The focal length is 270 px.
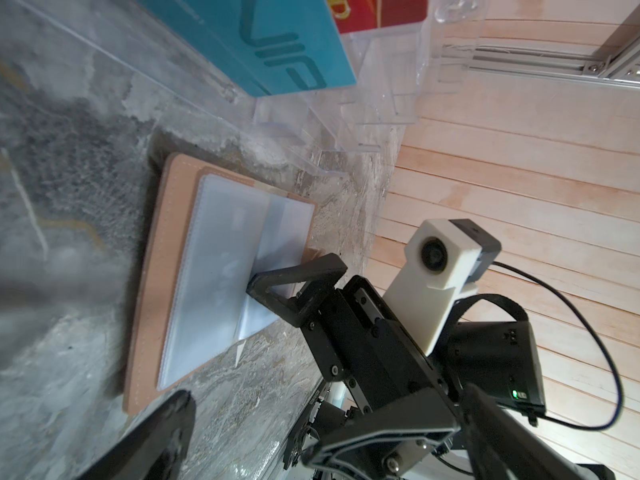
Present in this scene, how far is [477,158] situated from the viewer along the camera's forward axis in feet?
2.182

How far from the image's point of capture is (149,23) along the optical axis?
89mm

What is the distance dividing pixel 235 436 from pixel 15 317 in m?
0.212

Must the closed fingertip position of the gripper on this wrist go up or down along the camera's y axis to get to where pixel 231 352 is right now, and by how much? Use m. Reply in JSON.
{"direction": "down", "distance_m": 0.023}

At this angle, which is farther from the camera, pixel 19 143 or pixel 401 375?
pixel 401 375

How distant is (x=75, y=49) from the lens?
7.5 cm

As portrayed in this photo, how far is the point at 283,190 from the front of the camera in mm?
193

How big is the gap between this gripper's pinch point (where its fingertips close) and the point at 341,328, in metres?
0.115

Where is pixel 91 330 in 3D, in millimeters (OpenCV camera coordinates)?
(-82, 30, 97)

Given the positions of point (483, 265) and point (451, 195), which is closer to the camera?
point (483, 265)

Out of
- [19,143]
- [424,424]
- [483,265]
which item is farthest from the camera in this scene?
[483,265]

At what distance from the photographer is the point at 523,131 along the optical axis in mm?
628

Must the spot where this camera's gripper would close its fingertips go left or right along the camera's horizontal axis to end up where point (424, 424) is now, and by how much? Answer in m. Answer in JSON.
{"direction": "right", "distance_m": 0.050}

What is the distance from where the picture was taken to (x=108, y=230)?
94 mm

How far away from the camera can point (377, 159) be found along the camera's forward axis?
1.483 feet

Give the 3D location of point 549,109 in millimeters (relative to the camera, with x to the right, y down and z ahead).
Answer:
(523, -279, 608)

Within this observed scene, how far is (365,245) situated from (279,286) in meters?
0.398

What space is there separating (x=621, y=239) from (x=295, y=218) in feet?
2.585

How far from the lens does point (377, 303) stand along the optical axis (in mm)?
198

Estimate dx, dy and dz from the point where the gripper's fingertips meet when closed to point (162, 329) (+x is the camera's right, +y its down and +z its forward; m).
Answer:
(-0.072, -0.015, 0.026)

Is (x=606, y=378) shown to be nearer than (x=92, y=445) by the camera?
No

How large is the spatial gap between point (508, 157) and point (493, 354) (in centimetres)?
62.2

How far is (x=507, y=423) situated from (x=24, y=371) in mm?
141

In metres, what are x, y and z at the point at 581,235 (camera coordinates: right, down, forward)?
(0.606, -0.011, 0.609)

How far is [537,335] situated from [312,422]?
0.589 meters

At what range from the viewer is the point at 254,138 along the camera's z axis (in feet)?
0.493

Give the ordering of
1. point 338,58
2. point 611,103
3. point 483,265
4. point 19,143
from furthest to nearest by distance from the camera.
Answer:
point 611,103 > point 483,265 > point 338,58 > point 19,143
